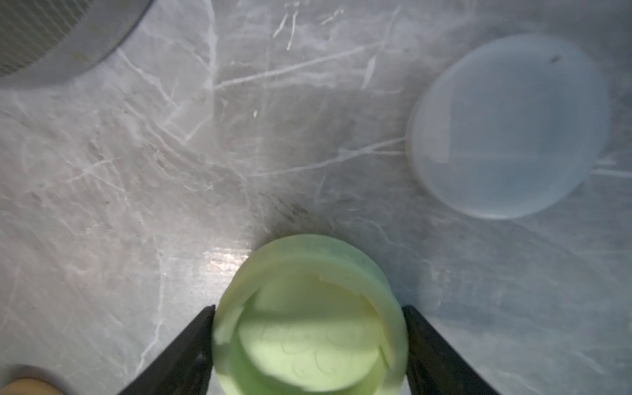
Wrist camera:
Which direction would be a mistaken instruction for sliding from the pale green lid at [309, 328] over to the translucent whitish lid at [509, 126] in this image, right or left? left
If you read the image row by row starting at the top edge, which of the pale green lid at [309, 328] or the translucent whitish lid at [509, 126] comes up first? the translucent whitish lid
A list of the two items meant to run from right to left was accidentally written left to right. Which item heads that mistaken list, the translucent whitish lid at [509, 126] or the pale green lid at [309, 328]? the pale green lid
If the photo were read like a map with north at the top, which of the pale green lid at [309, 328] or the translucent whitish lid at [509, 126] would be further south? the pale green lid
